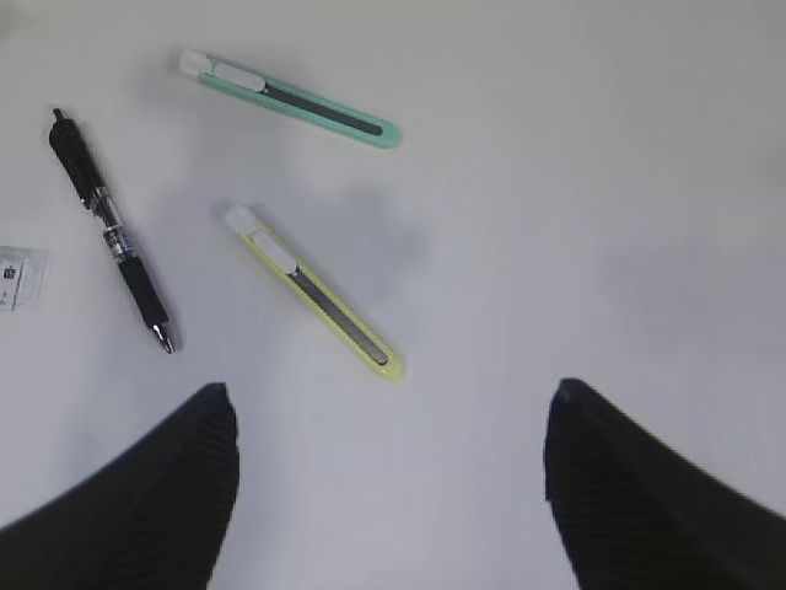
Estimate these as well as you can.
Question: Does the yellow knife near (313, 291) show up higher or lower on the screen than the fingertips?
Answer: higher

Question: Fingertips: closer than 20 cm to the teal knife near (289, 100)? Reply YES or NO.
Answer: NO

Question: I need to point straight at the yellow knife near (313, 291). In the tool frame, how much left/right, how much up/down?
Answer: left: 1.5 in, down: 2.9 in

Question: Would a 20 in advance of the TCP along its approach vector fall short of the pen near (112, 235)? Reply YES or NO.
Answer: NO

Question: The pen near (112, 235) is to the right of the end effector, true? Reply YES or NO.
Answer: NO

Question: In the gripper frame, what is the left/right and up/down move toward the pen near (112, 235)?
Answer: left: 5.6 in, down: 1.6 in

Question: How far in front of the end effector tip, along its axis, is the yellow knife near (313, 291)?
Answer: roughly 7.7 in

